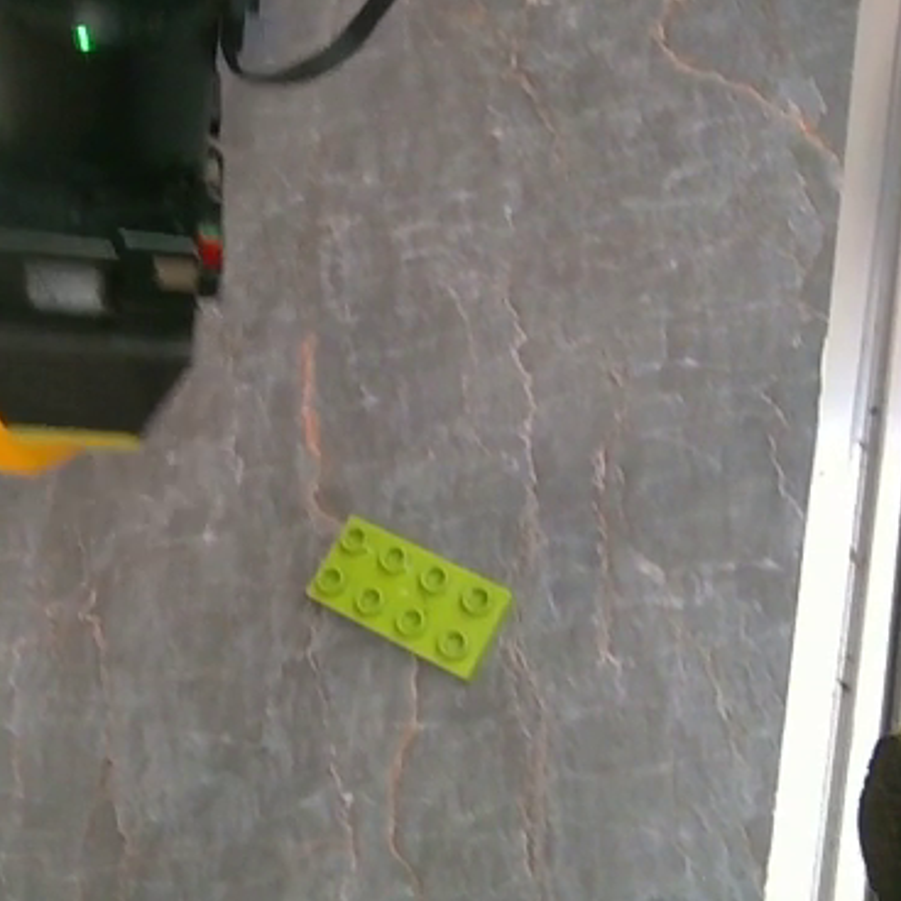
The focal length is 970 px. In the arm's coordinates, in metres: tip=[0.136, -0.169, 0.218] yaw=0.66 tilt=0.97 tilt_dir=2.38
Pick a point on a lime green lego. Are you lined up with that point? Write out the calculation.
Lime green lego: at (417, 601)
Going straight down, the gripper lands at: (571, 880)
Error right in the picture ≈ -0.042 m
Error up in the picture ≈ 0.085 m
Picture right, in the arm's axes = (cos(yaw), sin(yaw)) = (cos(0.66), sin(0.66)) = (0.790, 0.613)
Picture up, in the arm's axes = (-sin(yaw), cos(yaw)) = (-0.613, 0.790)
Move = error right × picture right + error up × picture up = -0.042 × (0.790, 0.613) + 0.085 × (-0.613, 0.790) = (-0.085, 0.041) m
New position = tip + move = (0.136, -0.169) + (-0.085, 0.041) = (0.051, -0.128) m
Distance to move = √((-0.085)² + 0.041²) = 0.094 m
Lined up (within 0.02 m)? 0.094 ≥ 0.02, so no
